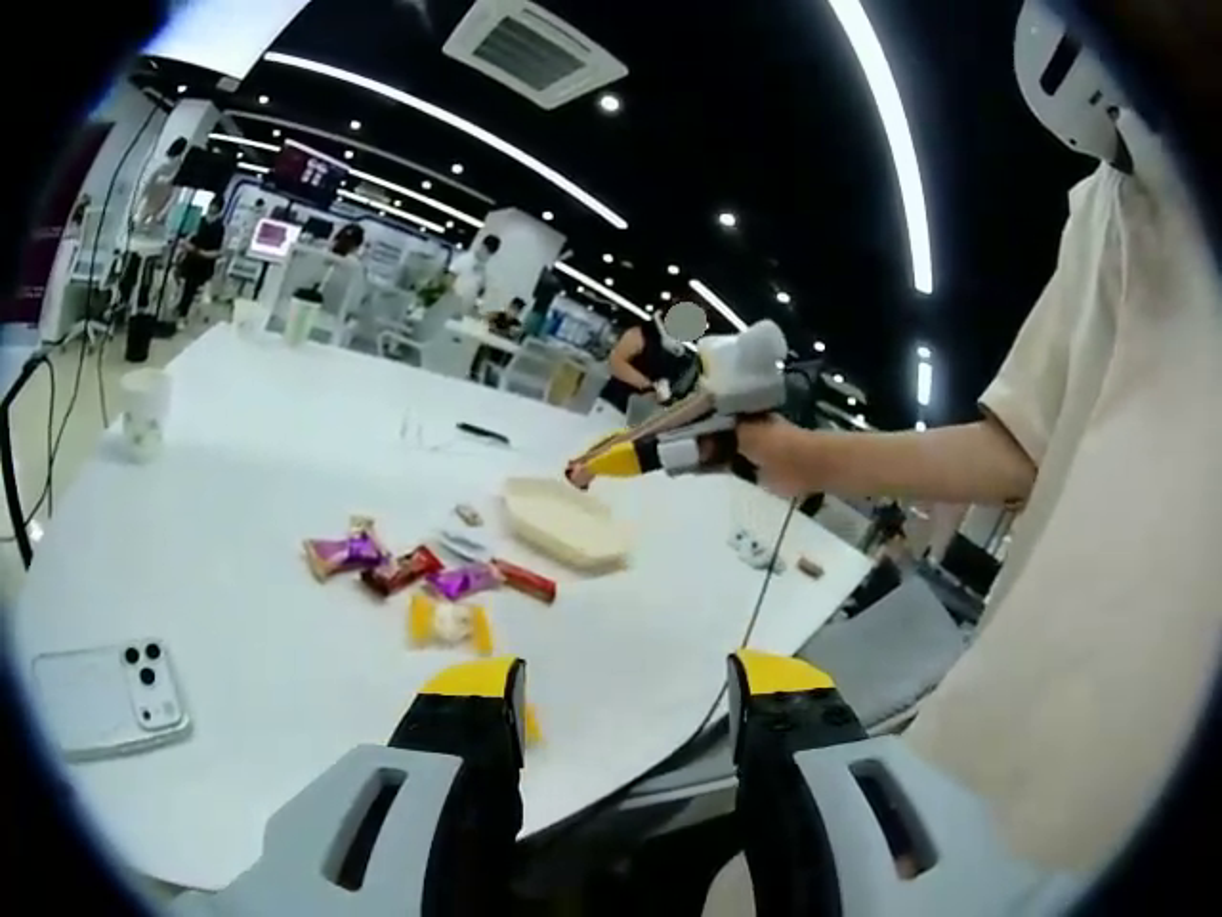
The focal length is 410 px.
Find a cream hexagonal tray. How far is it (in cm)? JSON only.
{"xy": [566, 524], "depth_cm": 60.3}
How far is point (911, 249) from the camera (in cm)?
172.8
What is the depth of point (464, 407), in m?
0.940
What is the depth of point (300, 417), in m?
0.476
